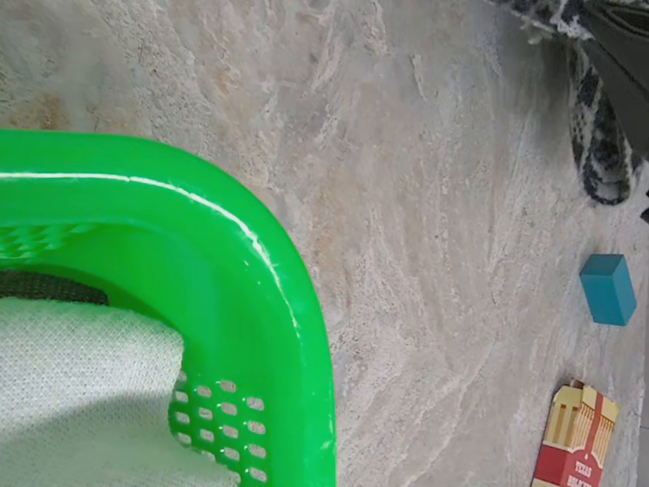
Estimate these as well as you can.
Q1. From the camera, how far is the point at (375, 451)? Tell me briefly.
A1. Around 0.324m.

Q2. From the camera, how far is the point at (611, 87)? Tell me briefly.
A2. Around 0.339m.

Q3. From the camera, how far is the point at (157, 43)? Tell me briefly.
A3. Around 0.233m.

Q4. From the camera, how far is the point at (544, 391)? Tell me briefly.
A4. Around 0.452m.

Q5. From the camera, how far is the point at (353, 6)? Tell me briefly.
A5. Around 0.302m.

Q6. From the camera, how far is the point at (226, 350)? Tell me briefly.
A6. Around 0.180m.

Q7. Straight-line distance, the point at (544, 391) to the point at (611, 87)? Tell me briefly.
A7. roughly 0.217m

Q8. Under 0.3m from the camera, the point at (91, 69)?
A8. Yep.

